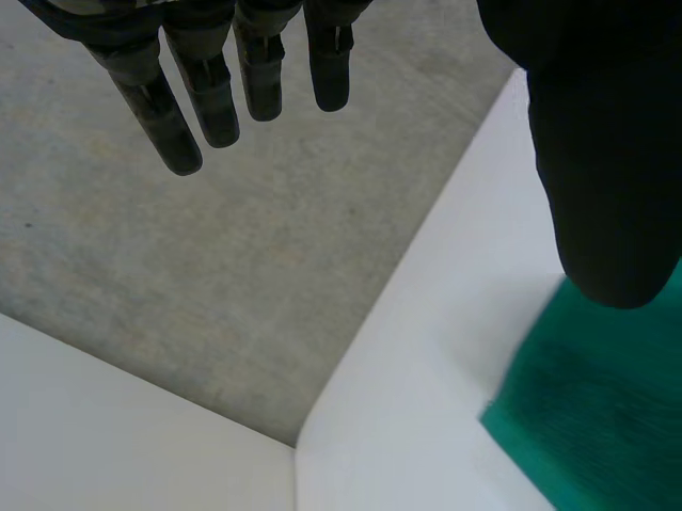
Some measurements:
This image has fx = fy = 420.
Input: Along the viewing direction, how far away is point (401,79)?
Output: 23.0 inches
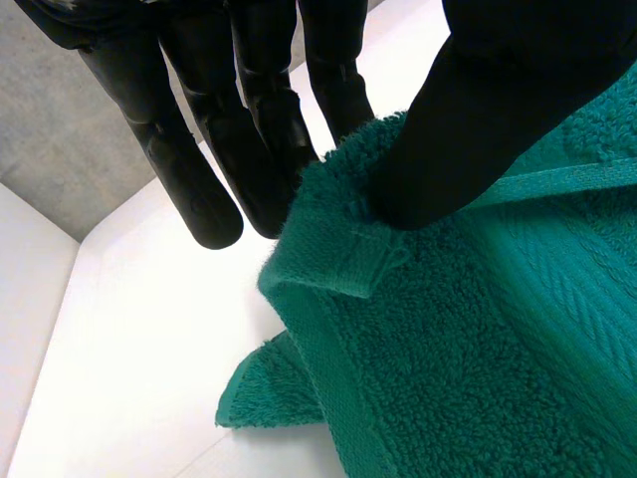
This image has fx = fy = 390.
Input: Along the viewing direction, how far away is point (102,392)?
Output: 11.0 inches
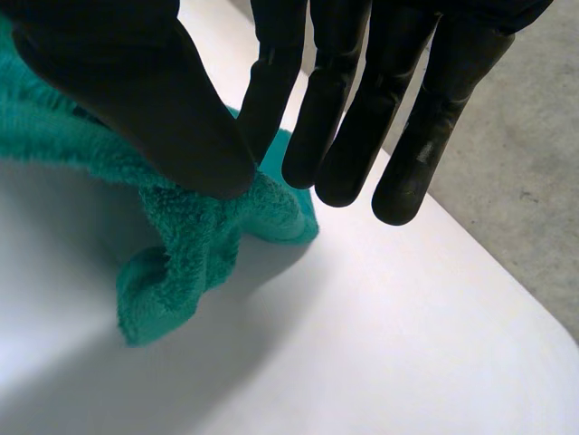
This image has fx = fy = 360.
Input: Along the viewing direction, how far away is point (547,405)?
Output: 16.5 inches
